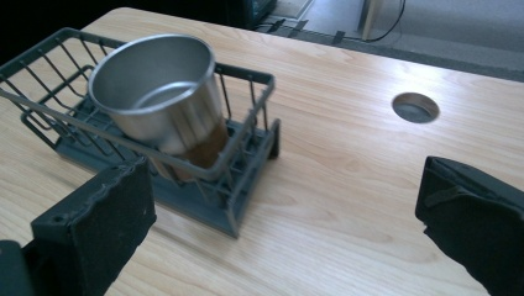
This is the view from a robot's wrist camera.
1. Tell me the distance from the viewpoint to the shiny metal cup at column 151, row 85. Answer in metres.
0.205 m
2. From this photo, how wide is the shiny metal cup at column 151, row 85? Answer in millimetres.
85 mm
